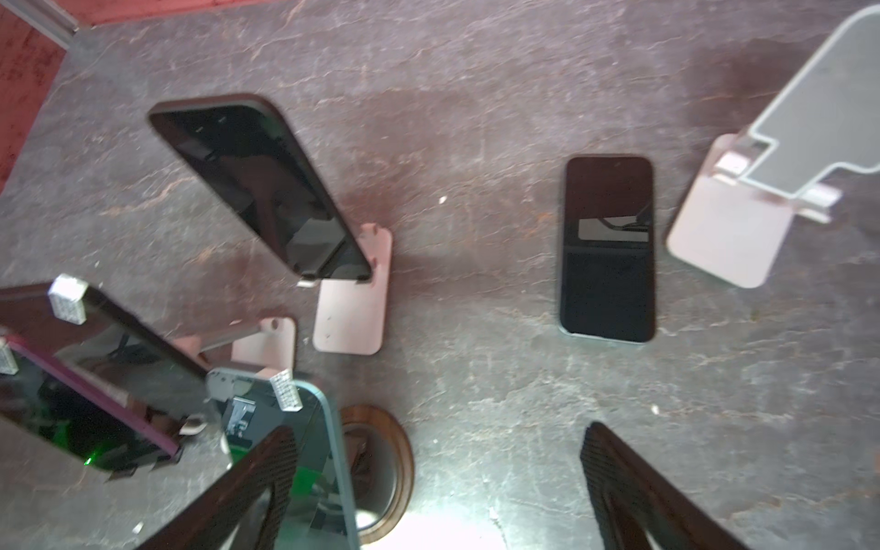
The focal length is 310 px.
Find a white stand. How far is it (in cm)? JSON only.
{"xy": [349, 319], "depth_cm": 28.2}
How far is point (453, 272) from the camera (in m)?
0.280
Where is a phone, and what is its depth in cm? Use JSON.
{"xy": [606, 258], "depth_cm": 24.9}
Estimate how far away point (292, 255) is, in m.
0.236
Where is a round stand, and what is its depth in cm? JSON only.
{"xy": [377, 442], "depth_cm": 24.9}
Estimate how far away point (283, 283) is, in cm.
31.5
